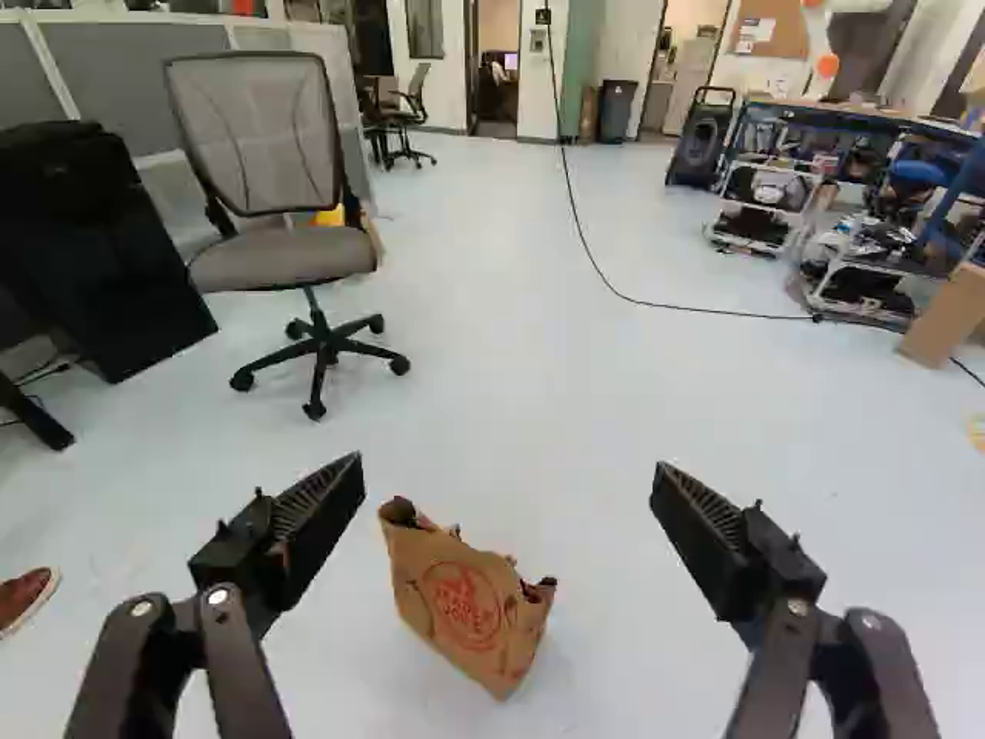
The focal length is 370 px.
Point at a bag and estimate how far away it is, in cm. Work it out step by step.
Location: (462, 602)
Edges: (390, 566), (537, 645)
Size in the image = sqrt((537 - 390)^2 + (645 - 566)^2) = 167 px
Physical size: about 32.3 cm
Depth = focal length * physical size / size in the image = 370 * 32.3 / 167 = 71.6 cm
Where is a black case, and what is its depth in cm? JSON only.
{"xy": [91, 248], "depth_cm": 120.4}
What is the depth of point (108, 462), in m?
1.196
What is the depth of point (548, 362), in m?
1.688
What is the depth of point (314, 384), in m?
1.328
